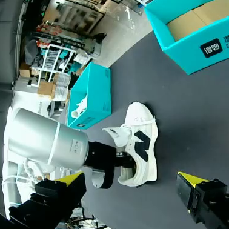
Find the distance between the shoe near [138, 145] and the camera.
about 14.7 inches
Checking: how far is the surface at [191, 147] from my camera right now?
about 11.5 inches
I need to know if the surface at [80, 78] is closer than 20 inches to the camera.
no
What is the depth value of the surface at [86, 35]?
about 122.6 inches
